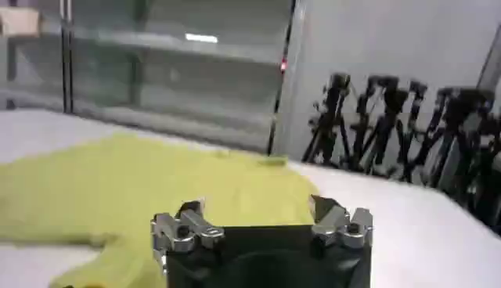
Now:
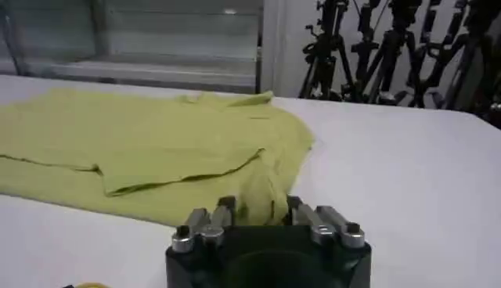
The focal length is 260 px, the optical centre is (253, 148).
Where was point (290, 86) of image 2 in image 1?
[295, 150]
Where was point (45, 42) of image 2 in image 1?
[91, 87]
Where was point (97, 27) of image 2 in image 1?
[134, 80]
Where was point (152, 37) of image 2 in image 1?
[179, 93]
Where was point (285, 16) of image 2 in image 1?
[295, 91]
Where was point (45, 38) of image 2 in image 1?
[92, 84]
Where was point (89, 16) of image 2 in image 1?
[130, 71]
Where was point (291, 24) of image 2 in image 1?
[300, 99]
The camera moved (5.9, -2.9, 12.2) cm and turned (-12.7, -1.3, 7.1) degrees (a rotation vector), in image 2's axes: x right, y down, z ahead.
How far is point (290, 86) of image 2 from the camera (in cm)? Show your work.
Same point in image 1: (295, 150)
Lens distortion: small
Corrected for the turn = (295, 150) rotated by (12.7, 1.3, -7.1) degrees = (299, 86)
Disparity in x = 299 - 290 = 9 px, too small to triangulate
Depth ≈ 145.2 cm
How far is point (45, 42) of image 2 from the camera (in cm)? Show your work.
Same point in image 1: (91, 87)
Lens distortion: small
Corrected for the turn = (91, 87) rotated by (12.7, 1.3, -7.1) degrees = (78, 46)
Disparity in x = 78 - 45 = 33 px
Pixels from centre = 78 - 253 = -175 px
Depth = (focal length · move right - pixels from centre · move ahead) / disparity = (260 · 5.9 - (-175) · 12.2) / 33 = (1534 - (-2135)) / 33 = 3669 / 33 = 111.2 cm
